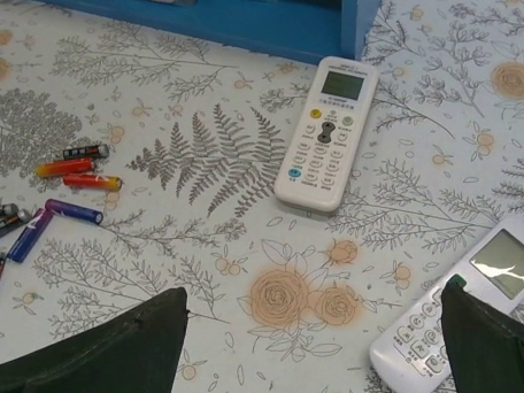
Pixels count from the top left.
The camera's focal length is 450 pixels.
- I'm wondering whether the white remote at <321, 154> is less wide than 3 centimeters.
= No.
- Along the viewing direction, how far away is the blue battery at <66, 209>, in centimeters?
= 33.5
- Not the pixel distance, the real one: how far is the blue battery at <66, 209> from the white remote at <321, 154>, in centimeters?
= 19.5
